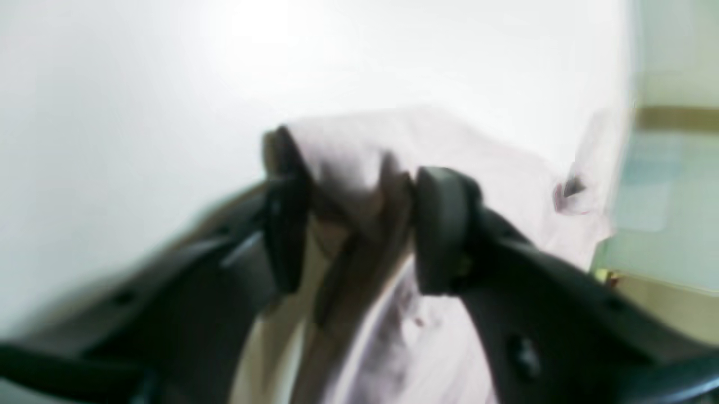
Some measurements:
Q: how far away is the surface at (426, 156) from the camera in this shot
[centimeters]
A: 16.9
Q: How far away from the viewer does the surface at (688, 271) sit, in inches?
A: 24.7
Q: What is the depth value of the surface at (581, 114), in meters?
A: 0.394
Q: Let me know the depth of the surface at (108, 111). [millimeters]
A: 79
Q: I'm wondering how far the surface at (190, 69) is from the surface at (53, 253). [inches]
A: 2.4
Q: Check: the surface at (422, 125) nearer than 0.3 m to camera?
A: Yep.
